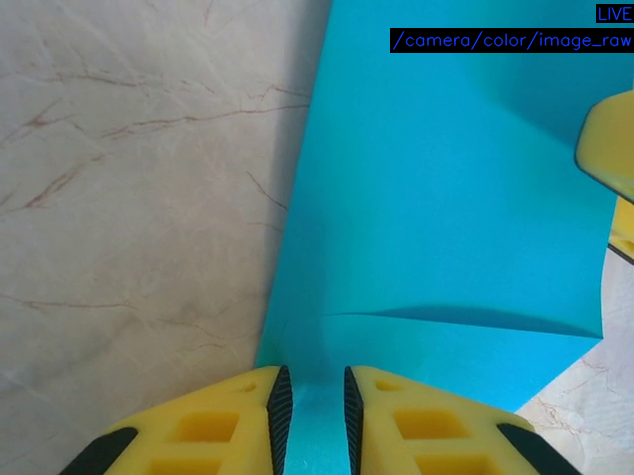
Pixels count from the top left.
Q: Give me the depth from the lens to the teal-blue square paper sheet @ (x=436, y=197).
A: It's 10.1cm away.
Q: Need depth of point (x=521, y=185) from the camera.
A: It's about 11.3cm away.
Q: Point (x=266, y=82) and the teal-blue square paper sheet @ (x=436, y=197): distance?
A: ~5.3cm
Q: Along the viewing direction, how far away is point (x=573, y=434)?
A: It's 20.0cm away.
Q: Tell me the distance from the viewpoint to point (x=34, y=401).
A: Roughly 6.7cm.
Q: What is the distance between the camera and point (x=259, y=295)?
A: Maybe 8.4cm.
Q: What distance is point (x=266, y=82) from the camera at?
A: Roughly 7.3cm from the viewpoint.
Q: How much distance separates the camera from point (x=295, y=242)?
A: Around 8.6cm.
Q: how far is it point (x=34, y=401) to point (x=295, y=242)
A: It's about 5.6cm.
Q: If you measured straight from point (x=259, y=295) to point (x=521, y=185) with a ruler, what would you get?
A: approx 8.3cm
